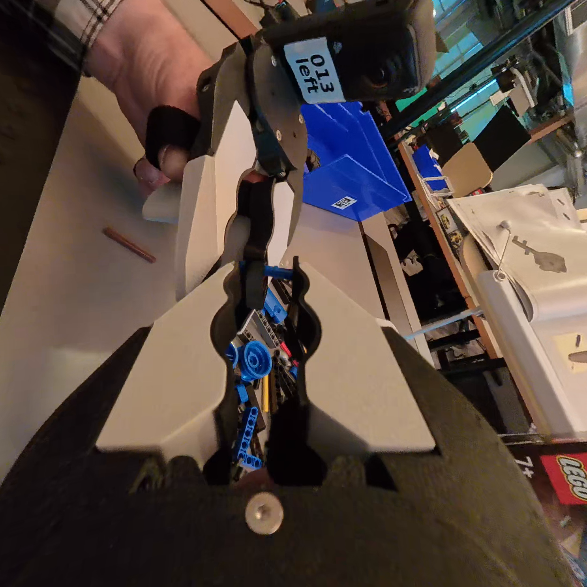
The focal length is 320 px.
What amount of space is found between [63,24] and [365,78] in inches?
7.25

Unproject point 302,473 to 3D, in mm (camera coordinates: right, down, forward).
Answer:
(5, 146, 258)

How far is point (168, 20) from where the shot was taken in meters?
0.19

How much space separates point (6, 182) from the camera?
0.533ft

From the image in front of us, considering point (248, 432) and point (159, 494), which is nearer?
point (159, 494)

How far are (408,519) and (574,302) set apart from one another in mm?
417

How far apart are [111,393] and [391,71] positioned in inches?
7.69

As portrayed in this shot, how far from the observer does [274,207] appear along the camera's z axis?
18.7 centimetres

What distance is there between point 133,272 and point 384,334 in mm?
194

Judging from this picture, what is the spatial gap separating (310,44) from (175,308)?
0.559 feet

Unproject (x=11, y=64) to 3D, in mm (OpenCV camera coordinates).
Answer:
(-182, -147, 189)

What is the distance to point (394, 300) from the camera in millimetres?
634

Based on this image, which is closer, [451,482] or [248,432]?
[451,482]

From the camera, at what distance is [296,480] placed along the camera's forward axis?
9.86 inches

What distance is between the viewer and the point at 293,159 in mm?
205

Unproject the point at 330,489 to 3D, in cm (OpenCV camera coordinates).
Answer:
(0.6, 3.3, 5.4)

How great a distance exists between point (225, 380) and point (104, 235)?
7.63 inches

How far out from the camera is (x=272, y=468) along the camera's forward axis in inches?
9.45

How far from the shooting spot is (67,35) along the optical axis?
0.18m

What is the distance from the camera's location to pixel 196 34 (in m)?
0.45
